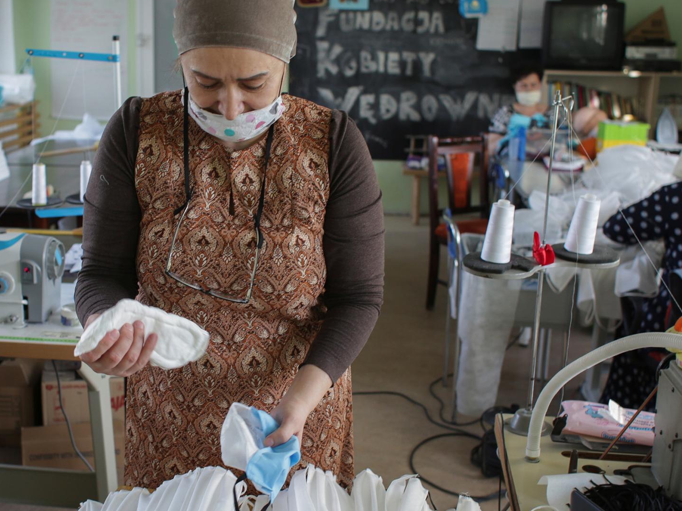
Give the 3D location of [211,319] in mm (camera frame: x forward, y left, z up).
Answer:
(1252, 194, -96)

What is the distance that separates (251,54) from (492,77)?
229 inches

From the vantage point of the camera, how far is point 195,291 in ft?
4.05

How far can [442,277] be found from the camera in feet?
17.3

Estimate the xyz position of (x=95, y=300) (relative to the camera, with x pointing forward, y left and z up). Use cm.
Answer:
(120, 36, -7)

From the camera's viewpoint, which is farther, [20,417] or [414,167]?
[414,167]

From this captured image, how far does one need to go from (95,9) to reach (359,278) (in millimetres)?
6105

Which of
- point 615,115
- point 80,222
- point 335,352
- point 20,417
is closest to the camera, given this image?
point 335,352

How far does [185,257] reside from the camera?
3.99 ft

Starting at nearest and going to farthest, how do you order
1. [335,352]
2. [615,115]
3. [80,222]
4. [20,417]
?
[335,352] → [20,417] → [80,222] → [615,115]

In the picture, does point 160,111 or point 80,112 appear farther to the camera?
point 80,112

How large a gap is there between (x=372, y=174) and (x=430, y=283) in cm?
337

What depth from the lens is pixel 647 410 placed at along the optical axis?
1.95 m

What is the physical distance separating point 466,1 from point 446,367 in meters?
3.81

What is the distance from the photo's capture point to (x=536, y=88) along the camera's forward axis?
18.8 feet

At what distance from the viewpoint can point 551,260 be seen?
1.65 m

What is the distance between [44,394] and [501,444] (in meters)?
1.68

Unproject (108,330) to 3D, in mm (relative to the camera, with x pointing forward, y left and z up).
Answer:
(1026, 290, -94)

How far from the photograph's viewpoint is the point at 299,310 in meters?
1.27

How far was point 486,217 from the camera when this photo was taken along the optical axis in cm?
506

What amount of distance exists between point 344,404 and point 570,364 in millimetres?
367

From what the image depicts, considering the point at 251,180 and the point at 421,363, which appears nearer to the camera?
the point at 251,180

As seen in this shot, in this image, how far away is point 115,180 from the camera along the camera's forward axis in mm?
1221
